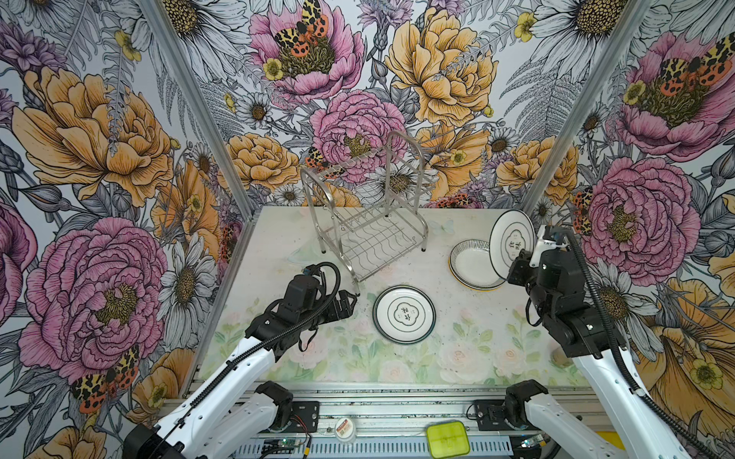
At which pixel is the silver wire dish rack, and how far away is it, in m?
(372, 222), 0.766 m
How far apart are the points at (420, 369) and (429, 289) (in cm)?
26.8
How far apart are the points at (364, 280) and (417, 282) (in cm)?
20.1
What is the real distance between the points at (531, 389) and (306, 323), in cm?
53.7
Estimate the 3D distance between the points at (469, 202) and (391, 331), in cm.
69.0
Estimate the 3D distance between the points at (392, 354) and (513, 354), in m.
0.358
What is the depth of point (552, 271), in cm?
49.4
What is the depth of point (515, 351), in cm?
86.5
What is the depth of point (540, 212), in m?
1.189
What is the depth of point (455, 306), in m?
0.963
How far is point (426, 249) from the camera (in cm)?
111.1
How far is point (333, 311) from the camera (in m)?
0.694
